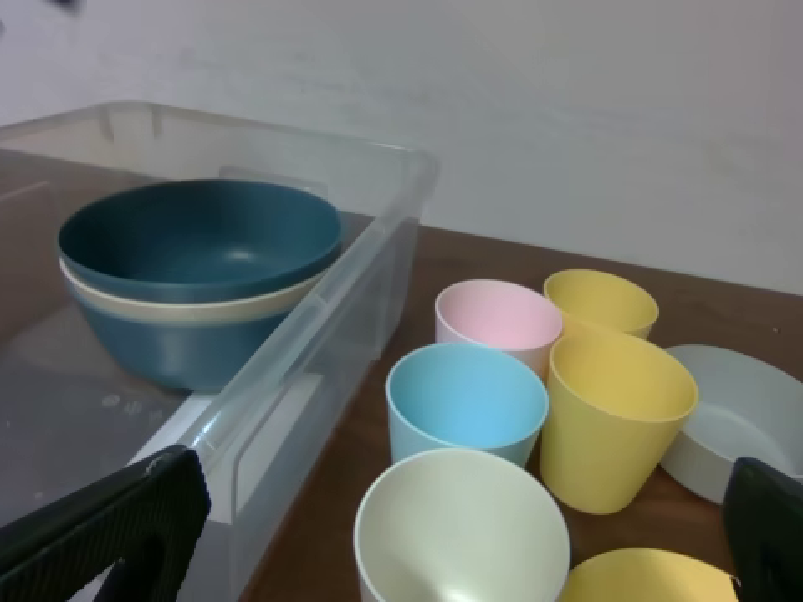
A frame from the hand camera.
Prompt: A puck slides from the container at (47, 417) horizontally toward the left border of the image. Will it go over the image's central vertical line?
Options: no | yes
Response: no

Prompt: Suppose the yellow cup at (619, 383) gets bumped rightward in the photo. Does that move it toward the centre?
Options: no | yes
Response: no

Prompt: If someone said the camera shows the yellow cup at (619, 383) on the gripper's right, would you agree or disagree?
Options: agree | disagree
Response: agree

